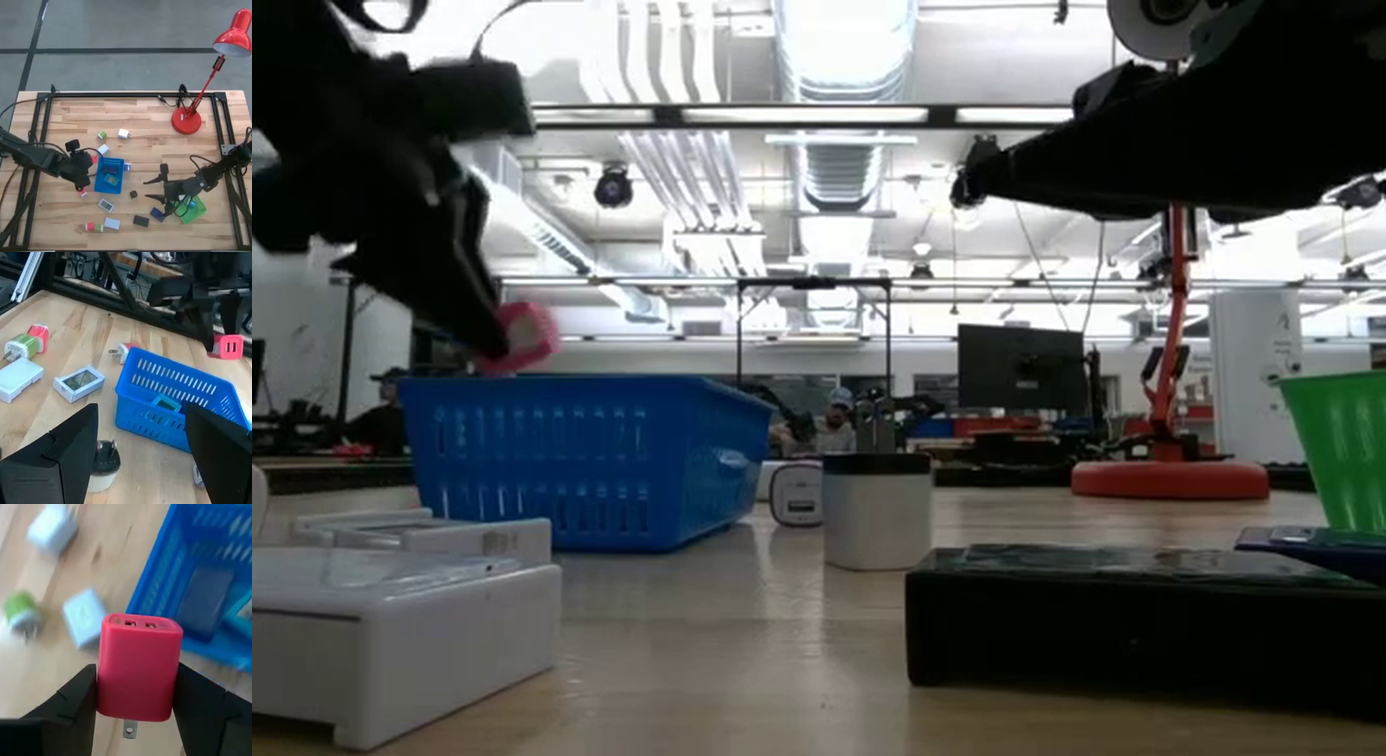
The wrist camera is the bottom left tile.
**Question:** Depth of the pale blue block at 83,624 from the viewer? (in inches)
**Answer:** Looks like 7.8 inches.

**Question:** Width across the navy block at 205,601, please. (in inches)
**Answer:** Best guess: 1.2 inches.

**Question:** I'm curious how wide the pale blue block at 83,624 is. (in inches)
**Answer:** It's about 1.5 inches across.

